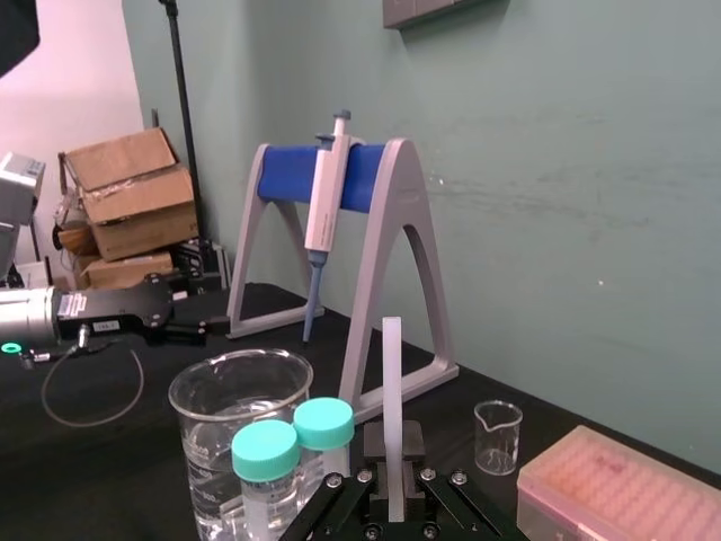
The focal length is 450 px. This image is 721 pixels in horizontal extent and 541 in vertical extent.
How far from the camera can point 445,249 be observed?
0.880 meters

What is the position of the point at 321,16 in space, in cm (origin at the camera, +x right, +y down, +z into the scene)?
(-10.1, -60.9, 102.6)

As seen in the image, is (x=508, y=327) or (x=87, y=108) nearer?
(x=508, y=327)

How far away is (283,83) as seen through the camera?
1.208 metres

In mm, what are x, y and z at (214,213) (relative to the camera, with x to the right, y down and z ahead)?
(-607, -259, 1789)

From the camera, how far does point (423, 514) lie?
0.472 ft

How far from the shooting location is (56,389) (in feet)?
1.719

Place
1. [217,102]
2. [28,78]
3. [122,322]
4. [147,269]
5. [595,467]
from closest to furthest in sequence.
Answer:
1. [595,467]
2. [122,322]
3. [217,102]
4. [147,269]
5. [28,78]

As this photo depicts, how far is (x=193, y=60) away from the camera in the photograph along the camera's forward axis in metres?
1.640

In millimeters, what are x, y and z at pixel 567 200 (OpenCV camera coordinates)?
(308, -118, 673)

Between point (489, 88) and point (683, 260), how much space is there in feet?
1.292

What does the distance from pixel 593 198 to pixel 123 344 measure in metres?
0.713

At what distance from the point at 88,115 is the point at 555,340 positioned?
8.153ft

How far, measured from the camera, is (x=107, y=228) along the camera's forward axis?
1671 millimetres

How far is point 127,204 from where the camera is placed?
1.657 meters

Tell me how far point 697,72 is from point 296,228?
548mm

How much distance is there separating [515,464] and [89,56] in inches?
105.29

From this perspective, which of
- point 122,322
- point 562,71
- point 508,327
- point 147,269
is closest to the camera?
point 122,322

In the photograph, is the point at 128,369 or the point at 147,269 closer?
the point at 128,369

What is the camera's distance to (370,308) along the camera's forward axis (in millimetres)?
423

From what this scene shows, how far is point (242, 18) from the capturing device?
4.264 ft

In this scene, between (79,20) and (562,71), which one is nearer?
(562,71)

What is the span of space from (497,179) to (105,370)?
0.657 m
